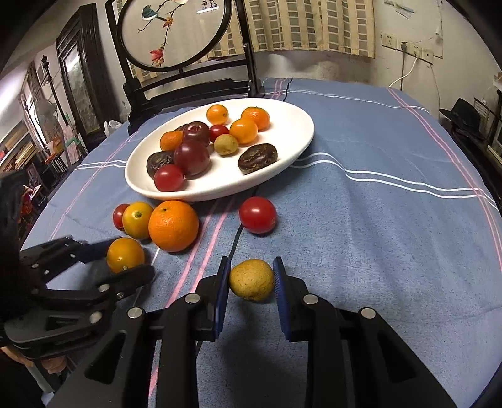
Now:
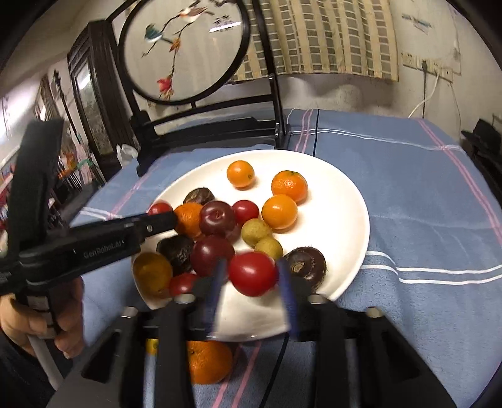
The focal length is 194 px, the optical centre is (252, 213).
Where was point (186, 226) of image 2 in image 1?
[171, 144]
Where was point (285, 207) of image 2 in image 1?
[247, 125]
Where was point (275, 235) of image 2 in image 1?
[240, 148]
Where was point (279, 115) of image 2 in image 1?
[252, 75]
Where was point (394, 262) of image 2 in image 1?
[342, 166]
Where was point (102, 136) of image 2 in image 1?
[89, 115]
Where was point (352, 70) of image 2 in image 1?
[329, 47]
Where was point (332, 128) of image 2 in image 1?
[301, 89]
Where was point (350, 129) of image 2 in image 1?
[318, 90]
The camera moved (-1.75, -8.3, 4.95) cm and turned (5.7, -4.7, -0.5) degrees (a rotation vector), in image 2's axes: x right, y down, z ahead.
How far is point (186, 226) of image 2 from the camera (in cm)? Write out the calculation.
In image 1: (171, 144)
Lens distortion: too large to triangulate
Estimated depth ≈ 19.7 cm
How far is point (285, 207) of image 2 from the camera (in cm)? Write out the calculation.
In image 1: (247, 125)
Lens distortion: too large to triangulate
Estimated depth ≈ 18.6 cm
